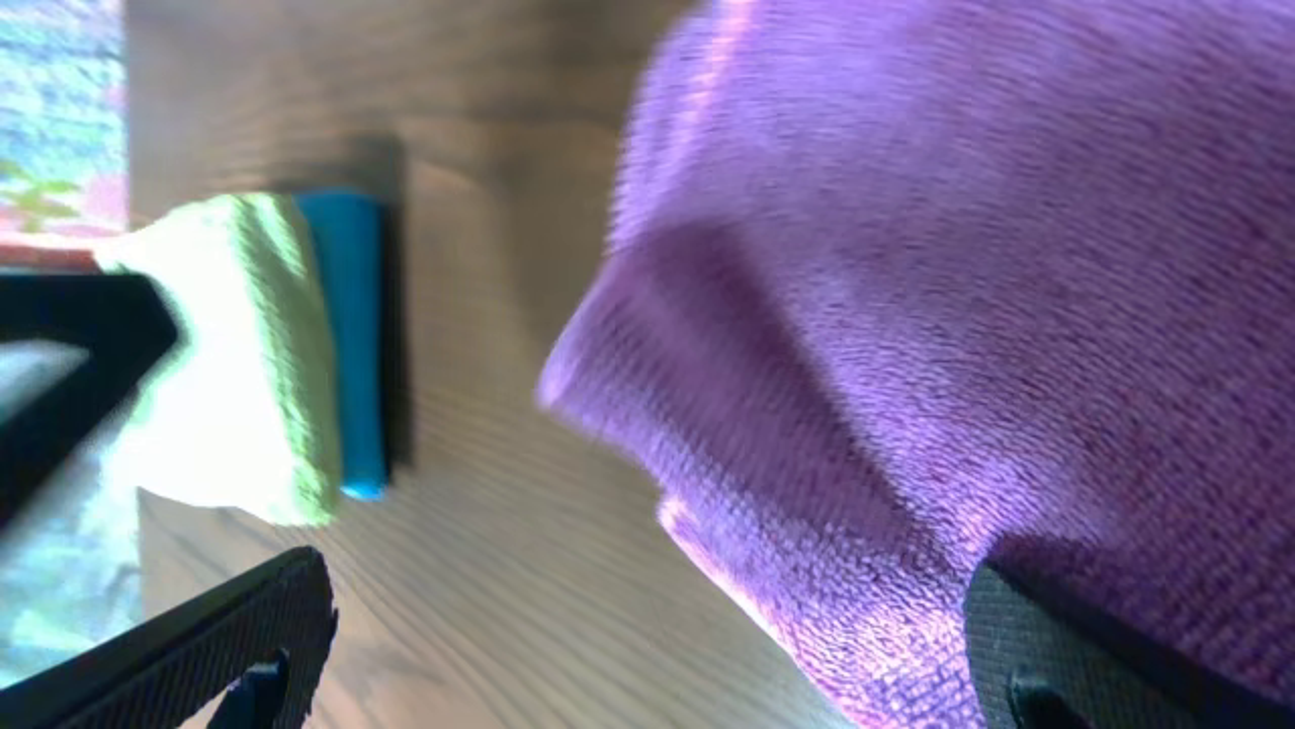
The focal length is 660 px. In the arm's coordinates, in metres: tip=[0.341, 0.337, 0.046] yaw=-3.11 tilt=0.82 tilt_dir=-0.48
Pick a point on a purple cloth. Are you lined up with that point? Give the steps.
Purple cloth: at (927, 343)
Spot straight below the gripper: (765, 547)
Gap right in the image ≈ 0.025 m
Gap up in the image ≈ 0.038 m
Image right, in the arm's axes = (cos(yaw), sin(yaw)) = (cos(-3.11), sin(-3.11)) = (-1.000, -0.032)
Image up, in the arm's axes = (-sin(yaw), cos(yaw)) = (0.032, -1.000)
Move = gap right × image right + gap up × image up = 0.025 × (-1.000, -0.032) + 0.038 × (0.032, -1.000) = (-0.024, -0.039) m
Target = tip + move = (0.341, 0.337) + (-0.024, -0.039) = (0.317, 0.298) m
Length of the move = √((-0.024)² + (-0.039)²) = 0.046 m
Lined up (within 0.02 m)? 0.046 ≥ 0.02, so no
